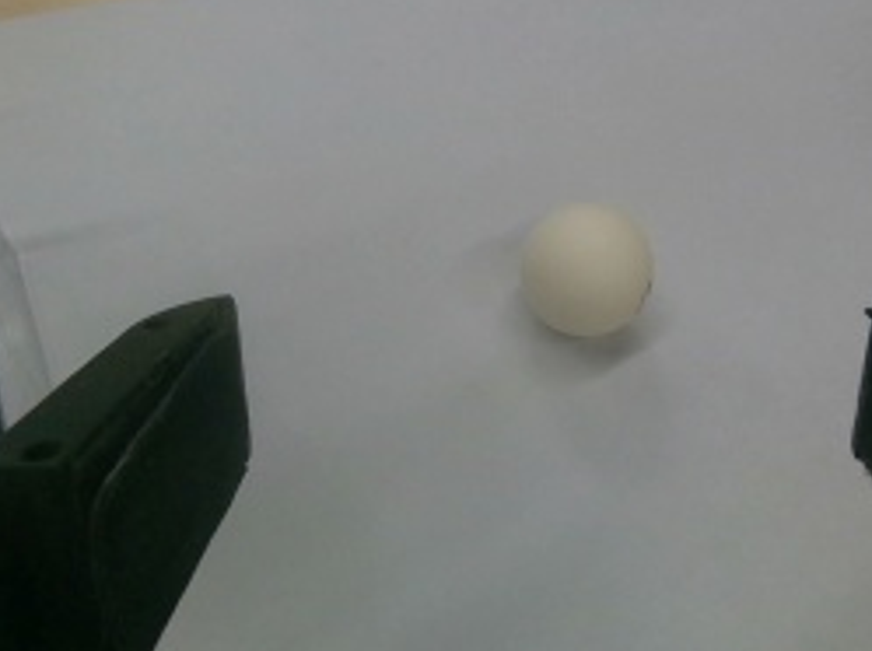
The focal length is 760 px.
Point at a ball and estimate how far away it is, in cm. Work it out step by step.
Location: (583, 267)
Endpoints: (520, 271), (653, 271)
Size in pixels = 653 - 520 = 133 px
Actual size ≈ 3.8 cm
Distance from the camera = focal length × actual size / size in pixels = 760 × 3.8 / 133 = 21.7 cm
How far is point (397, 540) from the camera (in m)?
0.193
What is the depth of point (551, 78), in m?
0.319
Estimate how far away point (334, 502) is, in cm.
19.8
